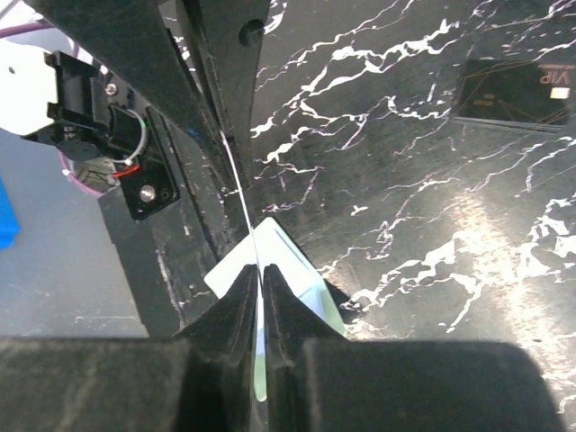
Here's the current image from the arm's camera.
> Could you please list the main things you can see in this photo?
Robot grippers, wires, a dark card, a pale green item, a marbled surface
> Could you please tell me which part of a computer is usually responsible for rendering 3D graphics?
The graphics processor (GPU)
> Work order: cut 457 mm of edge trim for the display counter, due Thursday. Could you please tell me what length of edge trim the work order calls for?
457 mm
> Work out how far the black card marked VIP at [512, 90] is from the open mint-green card holder at [291, 265].
approximately 0.251 m
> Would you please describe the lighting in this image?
The lighting is uneven, with a warm glare on the surface at the lower right.
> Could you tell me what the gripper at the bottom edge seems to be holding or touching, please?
A thin, pale, line-like object
